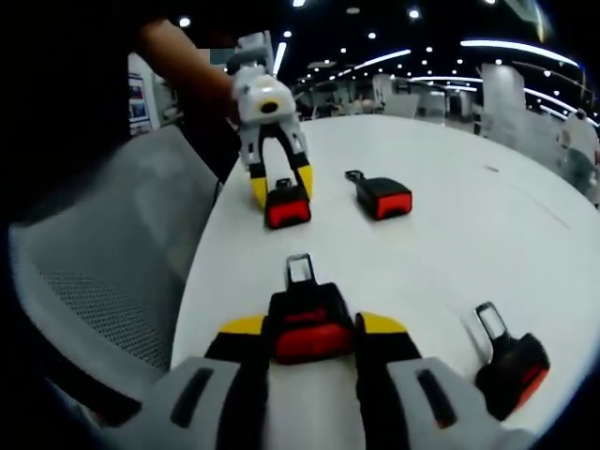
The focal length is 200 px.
Q1. How big is the depth gap between pixel 445,201 and pixel 188,307? Give it in centimeters.
A1. 8.0 cm

Q2. Find which of pixel 413,126 and pixel 445,109 lies farther from the camera.
A2. pixel 445,109

Q3. need distance pixel 466,260 to pixel 445,201
Give it in centimeters.
A3. 12.0 cm

